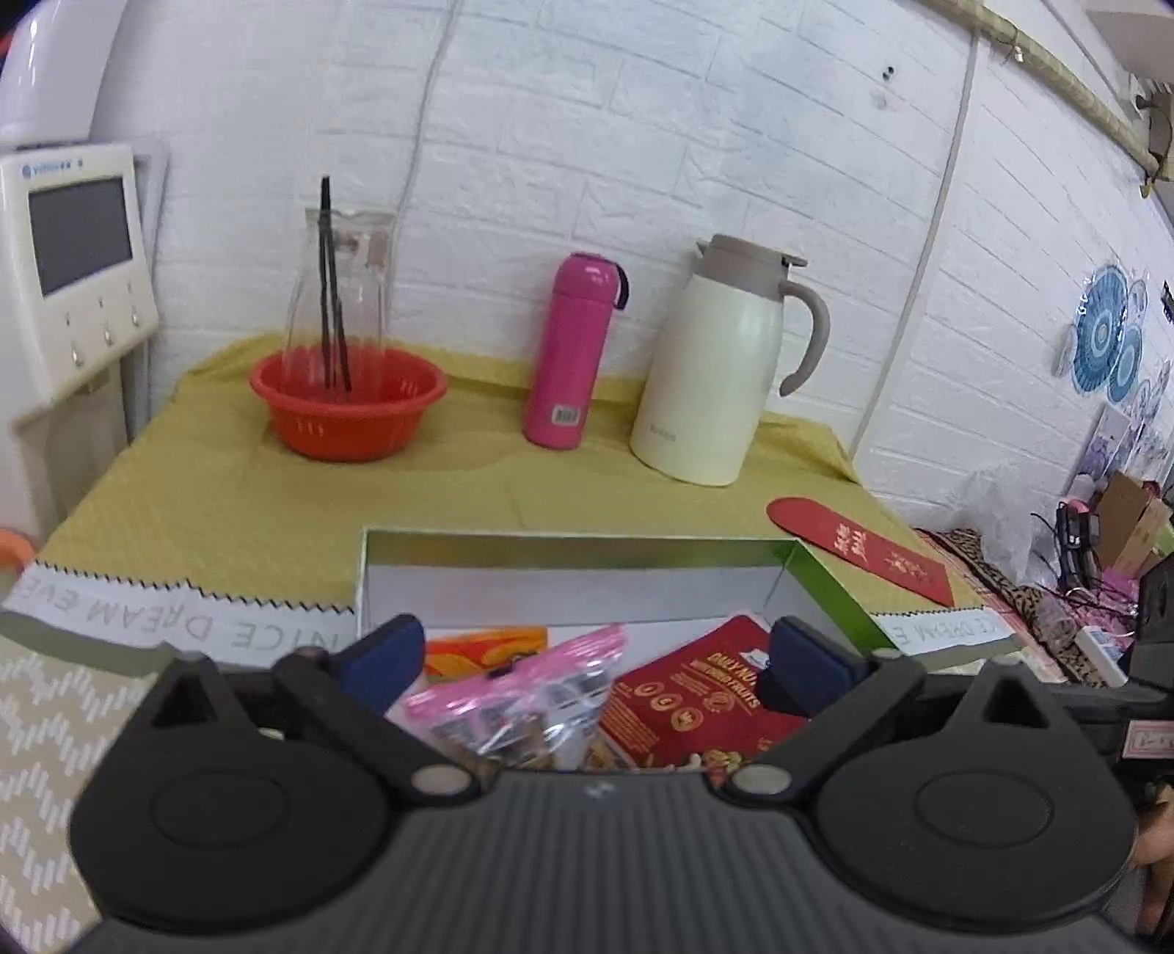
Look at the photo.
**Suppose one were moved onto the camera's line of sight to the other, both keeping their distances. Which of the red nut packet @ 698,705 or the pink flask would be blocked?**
the pink flask

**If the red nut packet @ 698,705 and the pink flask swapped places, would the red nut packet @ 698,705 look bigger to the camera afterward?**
no

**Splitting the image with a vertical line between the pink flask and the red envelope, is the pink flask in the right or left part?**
left

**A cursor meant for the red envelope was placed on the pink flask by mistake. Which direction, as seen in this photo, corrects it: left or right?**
right

